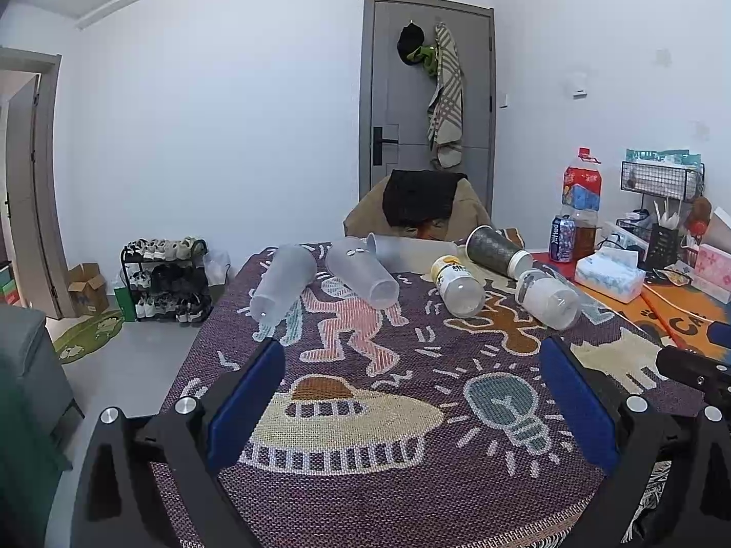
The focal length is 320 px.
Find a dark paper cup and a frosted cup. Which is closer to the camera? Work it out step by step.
Dark paper cup: pixel (498, 250), depth ≈ 64.6 cm
Frosted cup: pixel (282, 283), depth ≈ 47.3 cm
Comparison: 47.3 < 64.6
Closer to the camera: frosted cup
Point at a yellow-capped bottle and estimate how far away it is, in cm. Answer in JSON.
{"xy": [457, 283], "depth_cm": 47.7}
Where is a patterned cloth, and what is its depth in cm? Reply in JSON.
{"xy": [410, 434], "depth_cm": 26.5}
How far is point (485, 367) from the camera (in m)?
0.365
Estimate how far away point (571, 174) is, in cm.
75.5
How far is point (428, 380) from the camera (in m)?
0.339
